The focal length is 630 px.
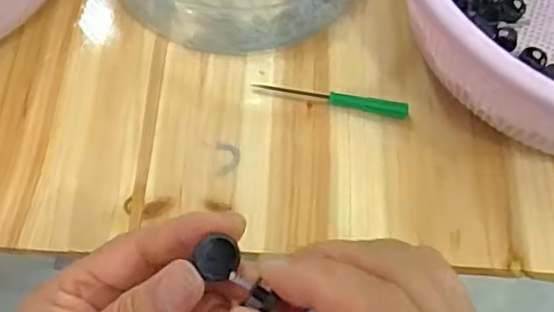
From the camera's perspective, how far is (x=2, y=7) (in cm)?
36.8

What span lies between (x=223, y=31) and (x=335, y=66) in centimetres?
7.8

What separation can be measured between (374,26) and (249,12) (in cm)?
8.6

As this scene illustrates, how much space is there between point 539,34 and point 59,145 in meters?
0.322

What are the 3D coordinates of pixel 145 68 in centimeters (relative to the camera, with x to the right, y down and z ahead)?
(-8.6, -5.7, 40.7)

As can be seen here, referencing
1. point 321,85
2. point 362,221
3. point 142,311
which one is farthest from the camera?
point 321,85

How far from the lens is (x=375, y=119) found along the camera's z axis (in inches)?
15.54

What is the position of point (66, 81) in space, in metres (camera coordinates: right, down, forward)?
(-0.136, -0.048, 0.402)

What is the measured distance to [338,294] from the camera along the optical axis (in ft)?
0.610

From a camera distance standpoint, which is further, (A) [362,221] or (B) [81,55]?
(B) [81,55]

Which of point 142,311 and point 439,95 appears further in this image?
point 439,95

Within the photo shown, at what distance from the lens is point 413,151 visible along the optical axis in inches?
15.24

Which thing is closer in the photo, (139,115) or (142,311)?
(142,311)

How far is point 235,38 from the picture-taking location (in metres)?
0.416

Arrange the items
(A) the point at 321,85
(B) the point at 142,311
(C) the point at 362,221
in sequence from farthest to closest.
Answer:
(A) the point at 321,85, (C) the point at 362,221, (B) the point at 142,311

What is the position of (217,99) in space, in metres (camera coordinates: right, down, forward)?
(-0.038, -0.036, 0.398)

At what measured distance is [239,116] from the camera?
39.3cm

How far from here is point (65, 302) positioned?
241 millimetres

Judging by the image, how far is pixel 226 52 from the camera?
41.3 centimetres

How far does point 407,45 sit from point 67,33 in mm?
230

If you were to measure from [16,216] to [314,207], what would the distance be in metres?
0.172

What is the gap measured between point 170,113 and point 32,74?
0.095 meters

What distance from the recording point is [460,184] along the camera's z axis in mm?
381
